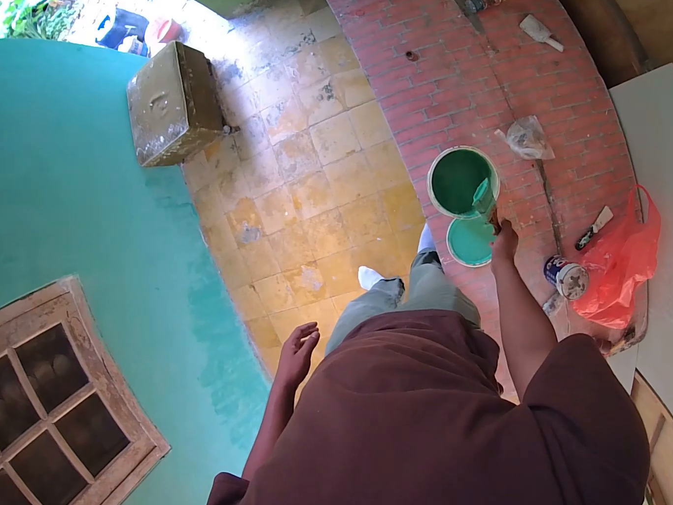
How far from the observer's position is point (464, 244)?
0.89 m

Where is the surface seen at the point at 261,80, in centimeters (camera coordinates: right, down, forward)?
(-40.2, -88.6, 135.2)

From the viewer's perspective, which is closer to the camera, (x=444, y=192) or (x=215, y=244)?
(x=444, y=192)

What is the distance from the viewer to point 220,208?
158.1 cm

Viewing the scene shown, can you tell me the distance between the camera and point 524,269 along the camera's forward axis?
862 millimetres

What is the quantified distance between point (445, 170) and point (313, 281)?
0.88m

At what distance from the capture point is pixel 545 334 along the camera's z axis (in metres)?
0.36

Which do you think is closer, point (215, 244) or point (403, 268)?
point (403, 268)

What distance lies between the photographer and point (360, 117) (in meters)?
1.26

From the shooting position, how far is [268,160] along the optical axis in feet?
4.79

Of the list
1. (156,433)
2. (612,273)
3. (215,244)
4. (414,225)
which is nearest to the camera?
(612,273)

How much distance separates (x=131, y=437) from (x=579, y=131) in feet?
6.32

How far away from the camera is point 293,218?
4.847 feet

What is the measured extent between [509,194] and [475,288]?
0.34 meters

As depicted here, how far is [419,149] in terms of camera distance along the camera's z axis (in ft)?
2.88

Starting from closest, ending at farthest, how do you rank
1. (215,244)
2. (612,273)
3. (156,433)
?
(612,273) < (156,433) < (215,244)

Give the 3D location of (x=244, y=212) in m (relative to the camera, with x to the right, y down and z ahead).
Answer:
(-0.490, -0.212, 1.559)

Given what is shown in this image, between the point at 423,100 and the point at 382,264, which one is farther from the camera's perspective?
the point at 382,264

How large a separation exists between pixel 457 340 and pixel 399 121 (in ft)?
2.26

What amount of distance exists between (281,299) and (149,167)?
1.03 meters

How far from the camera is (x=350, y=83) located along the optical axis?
1.24 metres

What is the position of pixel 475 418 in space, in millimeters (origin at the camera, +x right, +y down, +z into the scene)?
(114, 139, 206)

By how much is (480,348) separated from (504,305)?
90 mm
